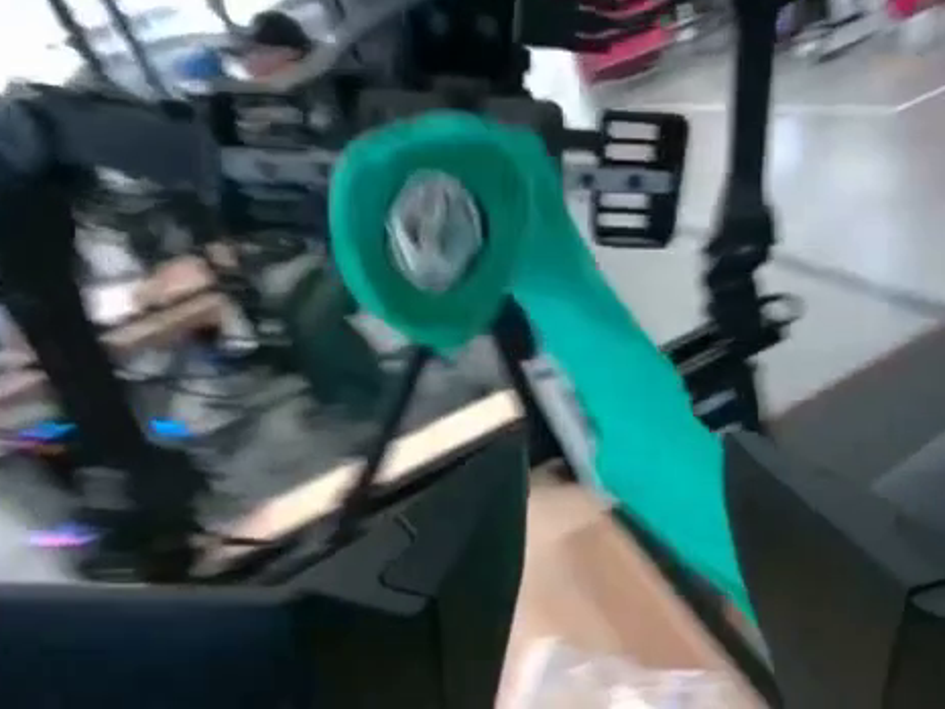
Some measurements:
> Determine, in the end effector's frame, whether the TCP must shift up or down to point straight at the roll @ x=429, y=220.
You'd move up.
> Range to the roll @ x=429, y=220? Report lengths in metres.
Roughly 0.113 m from the viewpoint.
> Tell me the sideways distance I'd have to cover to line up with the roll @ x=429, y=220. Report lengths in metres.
From here, 0.034 m to the left.
